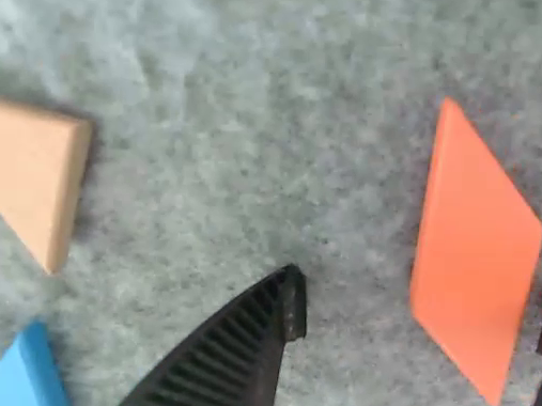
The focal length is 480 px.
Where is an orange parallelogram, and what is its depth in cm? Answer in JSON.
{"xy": [476, 250], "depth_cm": 11.3}
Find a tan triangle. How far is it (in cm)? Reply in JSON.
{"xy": [43, 178], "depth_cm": 10.8}
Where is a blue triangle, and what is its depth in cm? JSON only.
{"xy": [21, 388], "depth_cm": 12.5}
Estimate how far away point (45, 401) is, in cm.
12.8
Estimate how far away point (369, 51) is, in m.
0.101
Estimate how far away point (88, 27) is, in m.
0.103
